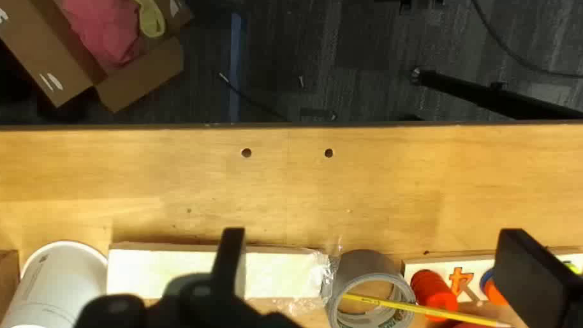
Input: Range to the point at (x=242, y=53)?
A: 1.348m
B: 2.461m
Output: A: 1.348m
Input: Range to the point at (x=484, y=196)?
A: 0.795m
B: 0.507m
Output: B: 0.507m
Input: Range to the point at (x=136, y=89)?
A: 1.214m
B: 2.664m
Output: A: 1.214m
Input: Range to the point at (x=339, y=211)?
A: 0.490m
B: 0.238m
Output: A: 0.490m
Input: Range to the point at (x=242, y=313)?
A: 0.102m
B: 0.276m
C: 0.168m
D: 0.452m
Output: A: 0.102m
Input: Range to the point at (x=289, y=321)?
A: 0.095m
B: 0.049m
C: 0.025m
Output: A: 0.095m
